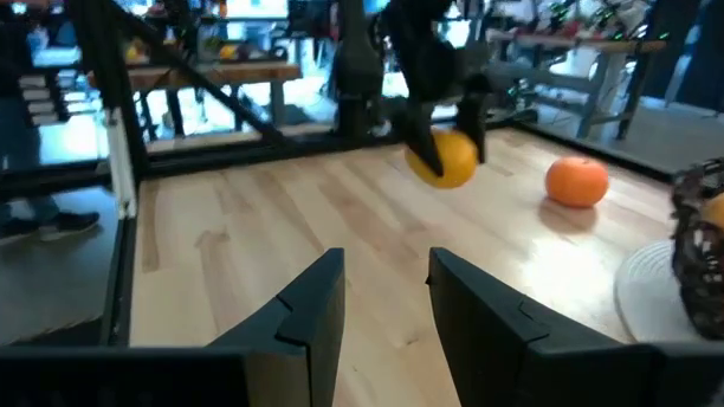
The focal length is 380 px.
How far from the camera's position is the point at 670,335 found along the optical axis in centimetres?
30.4

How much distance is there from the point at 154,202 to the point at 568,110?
3696mm

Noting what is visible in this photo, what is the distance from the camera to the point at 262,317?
0.220 ft

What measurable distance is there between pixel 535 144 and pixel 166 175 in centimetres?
65.6

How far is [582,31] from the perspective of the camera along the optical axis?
309.2 centimetres

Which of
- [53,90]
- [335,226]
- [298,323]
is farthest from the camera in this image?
[53,90]

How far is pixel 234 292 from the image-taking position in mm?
356

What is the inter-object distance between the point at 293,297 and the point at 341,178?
0.521 m

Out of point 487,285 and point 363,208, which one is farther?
point 363,208

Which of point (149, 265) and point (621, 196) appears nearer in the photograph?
point (149, 265)

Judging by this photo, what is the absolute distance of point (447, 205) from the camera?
1.709 ft

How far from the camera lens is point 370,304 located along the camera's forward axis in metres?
0.346

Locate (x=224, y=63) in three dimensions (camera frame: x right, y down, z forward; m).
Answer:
(-0.554, -0.563, 1.553)

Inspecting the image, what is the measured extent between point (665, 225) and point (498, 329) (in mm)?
548

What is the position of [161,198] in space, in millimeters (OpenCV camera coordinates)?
(-271, -7, 521)

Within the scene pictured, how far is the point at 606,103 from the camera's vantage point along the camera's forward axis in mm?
3321

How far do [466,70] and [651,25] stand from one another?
3.814 m

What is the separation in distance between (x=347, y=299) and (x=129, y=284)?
0.209 metres

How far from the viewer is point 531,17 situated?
11.426ft

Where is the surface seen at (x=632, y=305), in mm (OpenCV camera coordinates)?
(241, 91, 341)

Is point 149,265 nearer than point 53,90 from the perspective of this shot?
Yes

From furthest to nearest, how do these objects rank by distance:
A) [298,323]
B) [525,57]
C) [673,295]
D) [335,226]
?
[525,57]
[335,226]
[673,295]
[298,323]

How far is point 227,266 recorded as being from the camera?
0.391 meters
